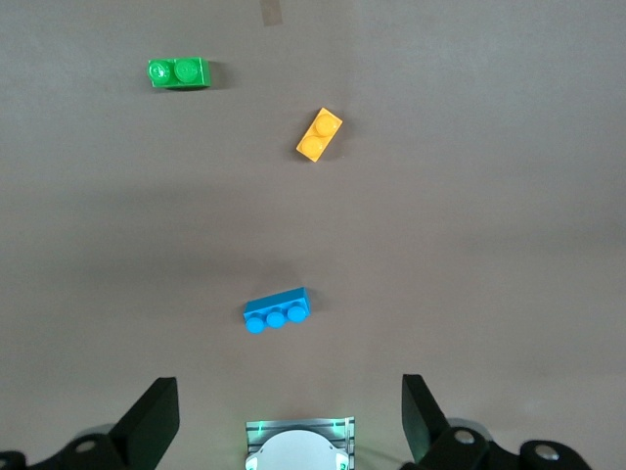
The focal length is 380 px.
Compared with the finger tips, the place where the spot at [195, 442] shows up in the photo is lower.
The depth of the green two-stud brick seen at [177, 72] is 17.4 in.
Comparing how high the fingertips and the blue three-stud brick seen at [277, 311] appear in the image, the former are lower.
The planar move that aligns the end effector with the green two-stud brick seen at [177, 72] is 6.0 in left and 9.1 in up.
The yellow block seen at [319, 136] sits 14.6 in from the gripper's fingertips.
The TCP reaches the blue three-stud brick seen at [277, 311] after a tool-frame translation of 1.8 in left, 3.0 in down and 15.0 in forward.
